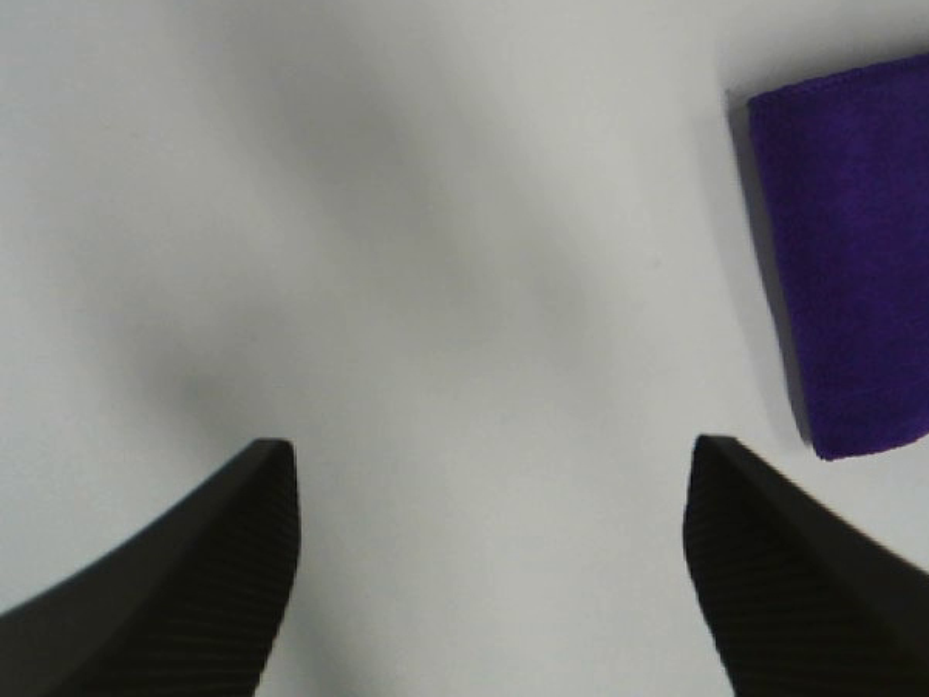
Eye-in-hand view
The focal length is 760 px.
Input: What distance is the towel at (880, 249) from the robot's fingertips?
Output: 204mm
